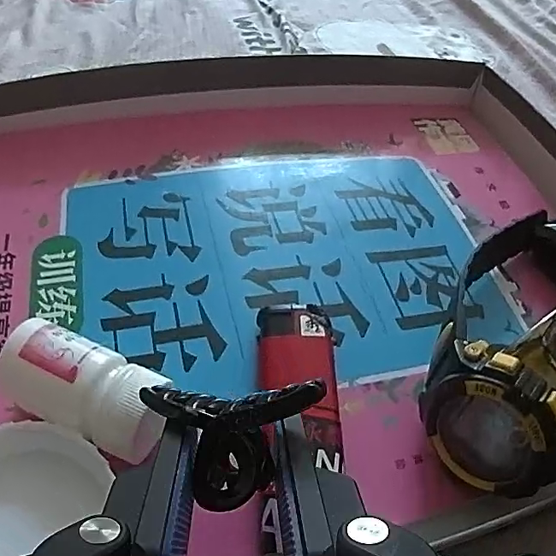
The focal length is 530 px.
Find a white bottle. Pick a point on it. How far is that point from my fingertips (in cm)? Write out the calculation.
Where the fingertips would meet: pixel (238, 430), depth ≈ 13.1 cm
White bottle: pixel (65, 379), depth ≈ 13.1 cm
Forward = object depth - fingertip depth = 13.1 - 13.1 = 0.0 cm
Right of the fingertips ≈ -4.5 cm
Down from the fingertips ≈ -1.2 cm
Total distance = sqrt(forward^2 + right^2 + down^2) = sqrt(0.0^2 + (-4.5)^2 + (-1.2)^2) = 4.7 cm
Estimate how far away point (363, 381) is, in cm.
16.4
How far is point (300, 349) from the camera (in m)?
0.157
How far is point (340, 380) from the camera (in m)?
0.164
